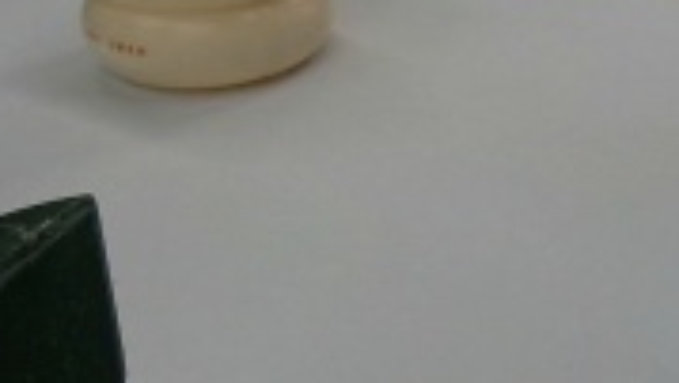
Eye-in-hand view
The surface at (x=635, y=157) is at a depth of 0.27 m.
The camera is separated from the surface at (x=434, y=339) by 0.21 m.
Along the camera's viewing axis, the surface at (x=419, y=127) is 0.31 m out.
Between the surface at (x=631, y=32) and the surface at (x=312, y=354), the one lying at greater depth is the surface at (x=631, y=32).
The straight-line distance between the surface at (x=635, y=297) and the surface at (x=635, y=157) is 0.08 m.
